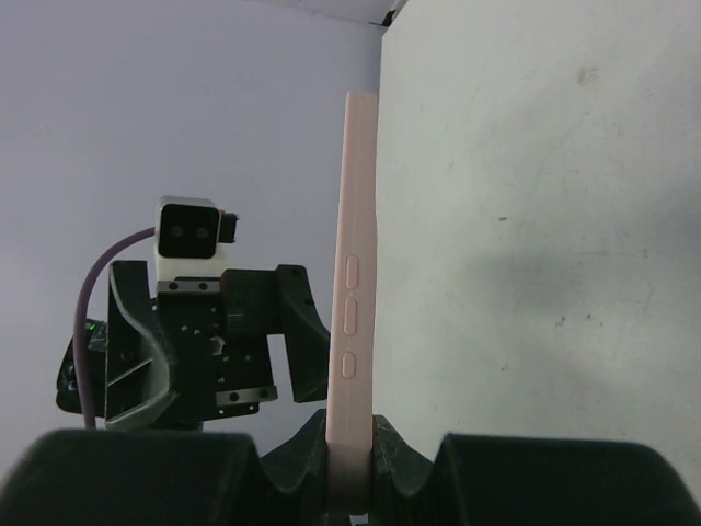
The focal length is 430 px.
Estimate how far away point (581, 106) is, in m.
0.282
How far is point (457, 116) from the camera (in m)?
0.438
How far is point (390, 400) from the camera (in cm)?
59.0
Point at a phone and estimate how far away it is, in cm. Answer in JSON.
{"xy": [348, 406], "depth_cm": 11.4}
